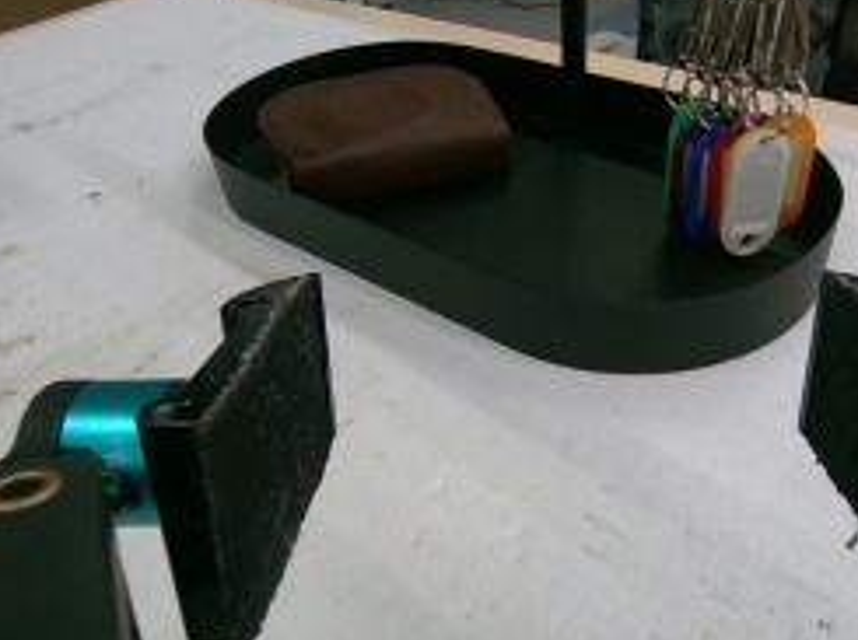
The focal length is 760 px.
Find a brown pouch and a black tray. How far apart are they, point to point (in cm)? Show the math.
Brown pouch: pixel (379, 131), depth ≈ 33.0 cm
Black tray: pixel (541, 253), depth ≈ 30.8 cm
Difference across the image ≈ 8.9 cm
Depth difference = 33.0 − 30.8 = 2.2 cm
Distance = √(difference across the image² + depth difference²) = √(8.9² + 2.2²) = 9.2 cm
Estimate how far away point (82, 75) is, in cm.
50.3
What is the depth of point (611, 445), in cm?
22.9
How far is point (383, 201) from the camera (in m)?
0.346
